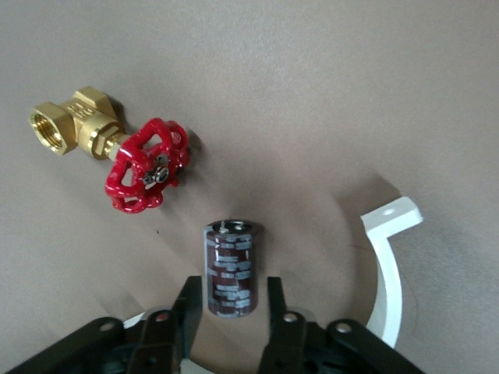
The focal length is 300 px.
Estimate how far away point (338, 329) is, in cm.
10.8
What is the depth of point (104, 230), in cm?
19.4
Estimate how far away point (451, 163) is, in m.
0.151
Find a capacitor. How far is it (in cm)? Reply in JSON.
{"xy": [231, 239], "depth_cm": 15.4}
